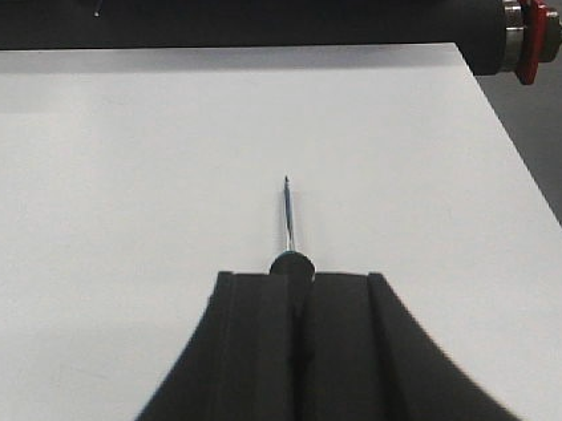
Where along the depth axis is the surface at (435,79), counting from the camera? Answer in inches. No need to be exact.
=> 25 inches
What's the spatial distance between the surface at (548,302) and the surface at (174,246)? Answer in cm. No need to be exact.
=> 23 centimetres
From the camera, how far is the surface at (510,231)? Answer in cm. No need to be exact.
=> 44 centimetres
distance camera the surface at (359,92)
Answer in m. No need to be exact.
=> 0.62 metres
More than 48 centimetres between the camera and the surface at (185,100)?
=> Yep
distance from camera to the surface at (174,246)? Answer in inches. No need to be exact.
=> 17 inches
